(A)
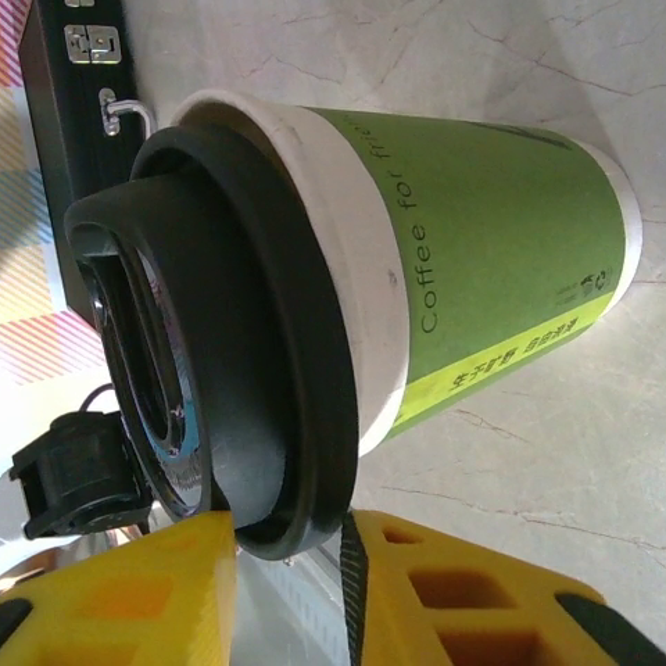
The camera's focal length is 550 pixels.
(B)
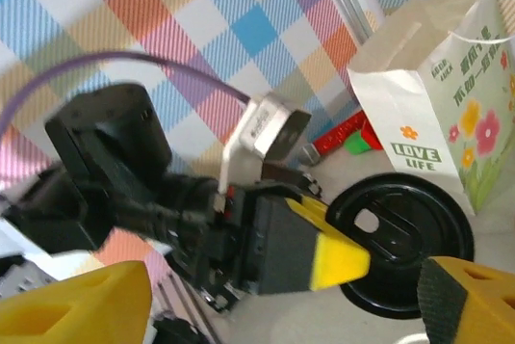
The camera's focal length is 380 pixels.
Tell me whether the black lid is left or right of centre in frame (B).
Right

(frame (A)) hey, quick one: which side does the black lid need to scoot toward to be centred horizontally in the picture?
Right

